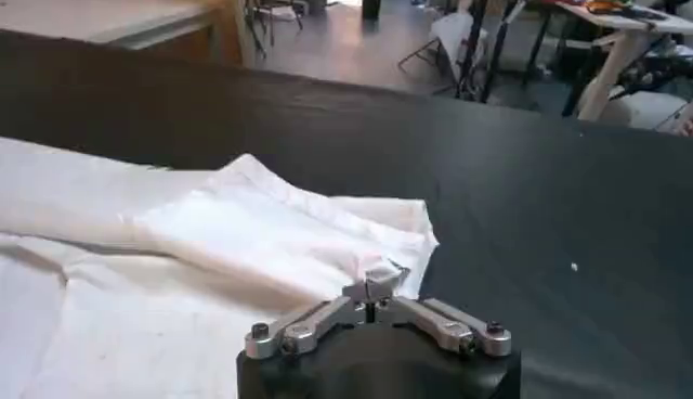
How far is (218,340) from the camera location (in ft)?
0.69

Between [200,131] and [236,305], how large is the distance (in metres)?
0.28

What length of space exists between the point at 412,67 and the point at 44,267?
3.34 metres

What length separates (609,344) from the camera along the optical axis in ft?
0.77

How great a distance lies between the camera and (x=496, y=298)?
0.856ft

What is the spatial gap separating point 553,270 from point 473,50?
2120mm

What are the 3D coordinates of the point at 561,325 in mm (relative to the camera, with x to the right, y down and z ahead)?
(149, 85, 245)

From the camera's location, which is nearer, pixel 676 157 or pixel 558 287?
pixel 558 287

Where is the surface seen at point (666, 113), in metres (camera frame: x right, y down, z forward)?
(1.991, -0.572, 2.191)

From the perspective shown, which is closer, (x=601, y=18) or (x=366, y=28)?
(x=601, y=18)

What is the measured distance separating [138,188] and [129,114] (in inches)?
8.43

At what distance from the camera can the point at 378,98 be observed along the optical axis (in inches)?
21.19

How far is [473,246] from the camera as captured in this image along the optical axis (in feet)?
0.99

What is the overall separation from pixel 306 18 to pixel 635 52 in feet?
13.45

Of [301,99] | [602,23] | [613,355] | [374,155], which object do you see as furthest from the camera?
[602,23]

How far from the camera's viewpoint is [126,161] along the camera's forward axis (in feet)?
1.24

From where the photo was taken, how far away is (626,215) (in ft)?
1.12

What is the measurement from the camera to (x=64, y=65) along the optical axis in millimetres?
585

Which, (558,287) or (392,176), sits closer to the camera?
(558,287)

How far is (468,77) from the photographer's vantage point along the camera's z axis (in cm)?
219.8

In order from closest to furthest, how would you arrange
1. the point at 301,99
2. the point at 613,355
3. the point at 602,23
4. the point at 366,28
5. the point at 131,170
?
the point at 613,355 < the point at 131,170 < the point at 301,99 < the point at 602,23 < the point at 366,28

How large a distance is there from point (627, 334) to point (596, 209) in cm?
14.6

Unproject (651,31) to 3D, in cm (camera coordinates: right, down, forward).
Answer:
(98.2, -56.0, 113.6)
